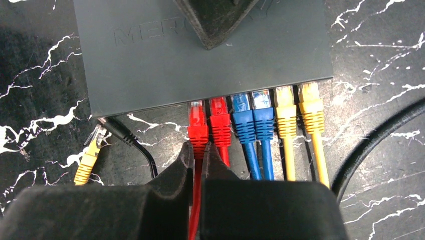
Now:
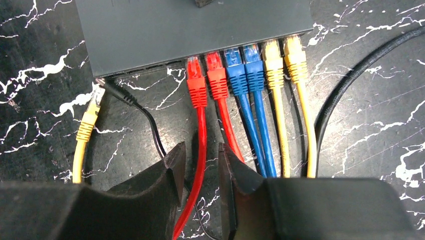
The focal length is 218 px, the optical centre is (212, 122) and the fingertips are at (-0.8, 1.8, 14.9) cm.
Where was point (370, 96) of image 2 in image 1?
[404, 164]
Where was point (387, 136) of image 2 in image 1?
[424, 213]
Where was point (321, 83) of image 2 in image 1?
[345, 147]
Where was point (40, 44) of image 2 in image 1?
[52, 95]
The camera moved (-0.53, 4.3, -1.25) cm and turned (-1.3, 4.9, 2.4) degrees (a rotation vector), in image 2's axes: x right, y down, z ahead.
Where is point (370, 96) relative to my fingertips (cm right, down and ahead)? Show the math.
Match in image 1: (404, 164)
Lens distortion: small
Without the rotation = (404, 164) rotated by (1.3, -4.9, -2.4) degrees = (374, 149)
Disparity in y = 149 - 96 = 53 px
Pixels from centre = 149 - 122 = 27 px
Depth = (focal length · move down - pixels from centre · move ahead) / disparity = (218 · 4.3 - 27 · (-1.25)) / 53 = (937.4 - (-33.75)) / 53 = 971.15 / 53 = 18.3 cm
Right of the camera = (x - centre x) · depth / focal length = (370 - 212) · 18.3 / 218 = 13.3 cm
Down from the camera = (y - centre y) · depth / focal length = (96 - 122) · 18.3 / 218 = -2.2 cm
From the fingertips = (right, down, depth) - fingertips = (13.3, -2.2, 18.3) - (-0.8, 1.8, 14.9) = (14.1, -4.0, 3.4) cm
Between the fingers? no
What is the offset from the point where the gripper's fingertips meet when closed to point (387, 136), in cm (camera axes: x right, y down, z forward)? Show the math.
Match in image 1: (424, 213)
Lens distortion: small
Without the rotation = (424, 213) rotated by (1.3, -4.9, -2.4) degrees = (392, 193)
Disparity in y = 193 - 136 = 57 px
Pixels from centre = 193 - 122 = 71 px
Depth = (focal length · move down - pixels from centre · move ahead) / disparity = (218 · 4.3 - 71 · (-1.25)) / 57 = (937.4 - (-88.75)) / 57 = 1026.15 / 57 = 18.0 cm
Right of the camera ≈ 14.6 cm
Down from the camera ≈ 1.2 cm
From the fingertips = (right, down, depth) - fingertips = (14.6, 1.2, 18.0) - (-0.8, 1.8, 14.9) = (15.4, -0.6, 3.1) cm
Between the fingers? no
